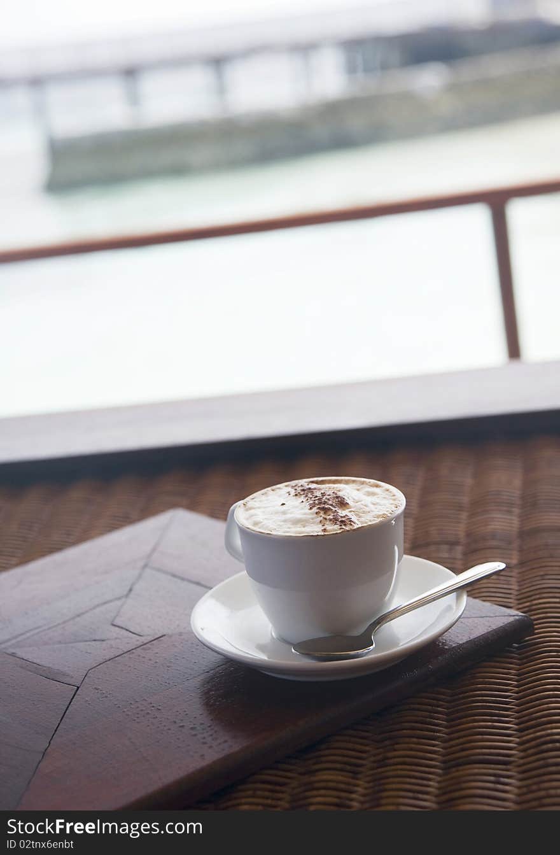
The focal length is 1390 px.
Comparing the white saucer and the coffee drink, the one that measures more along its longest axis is the white saucer.
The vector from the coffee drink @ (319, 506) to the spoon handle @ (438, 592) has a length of 3.2in.
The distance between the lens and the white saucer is 29.6in.
